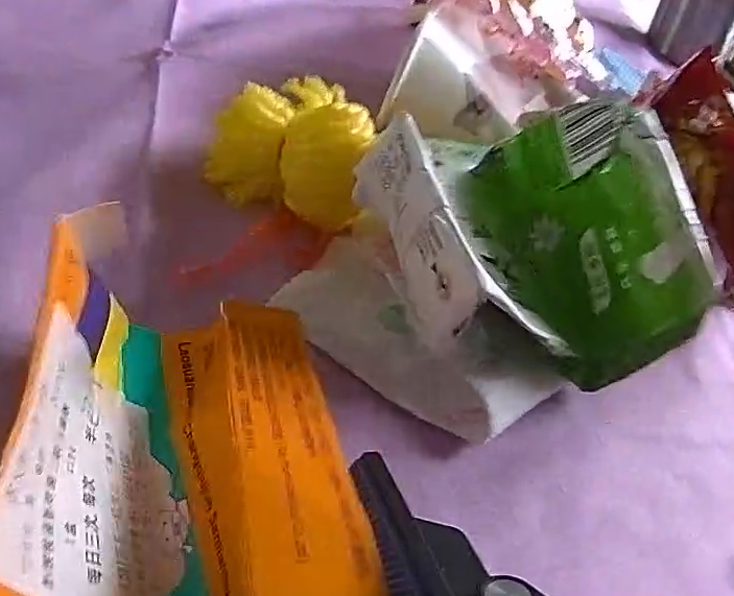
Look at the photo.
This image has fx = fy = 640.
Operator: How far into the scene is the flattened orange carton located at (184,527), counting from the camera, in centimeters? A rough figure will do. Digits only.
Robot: 10
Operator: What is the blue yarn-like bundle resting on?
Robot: The yarn-like bundle is yellow, not blue, and it rests on a light purple cloth.
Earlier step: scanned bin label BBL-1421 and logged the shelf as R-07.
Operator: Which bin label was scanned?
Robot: The scanned bin label was BBL-1421.
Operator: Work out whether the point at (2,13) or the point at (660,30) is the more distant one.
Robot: point at (660,30)
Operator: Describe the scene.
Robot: Crumpled packaging and other items lie on a light purple cloth. An opened orange carton with printed text is at the lower left, and a green package and white wrappers are at the right. A bundle of yellow yarn-like material sits near the top, and part of a black gripper shows at the bottom.
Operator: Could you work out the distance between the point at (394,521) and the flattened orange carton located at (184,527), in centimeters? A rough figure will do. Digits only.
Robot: 3
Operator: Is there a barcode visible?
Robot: Yes, there is a barcode on the green package.
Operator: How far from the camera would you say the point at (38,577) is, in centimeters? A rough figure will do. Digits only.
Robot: 7
